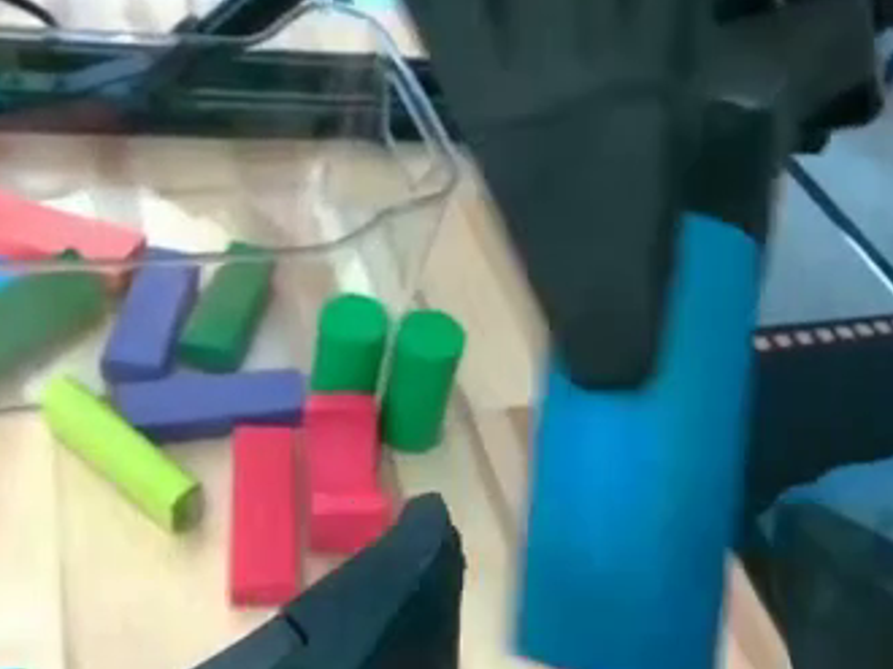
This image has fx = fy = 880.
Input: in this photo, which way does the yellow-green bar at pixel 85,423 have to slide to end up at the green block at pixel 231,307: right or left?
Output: right
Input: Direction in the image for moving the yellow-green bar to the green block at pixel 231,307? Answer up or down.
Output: up
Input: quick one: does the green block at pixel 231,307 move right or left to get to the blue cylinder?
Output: right
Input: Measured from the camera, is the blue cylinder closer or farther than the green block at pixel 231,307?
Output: closer
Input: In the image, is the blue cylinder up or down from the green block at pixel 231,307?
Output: down
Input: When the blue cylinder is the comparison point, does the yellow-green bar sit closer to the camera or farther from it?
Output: farther
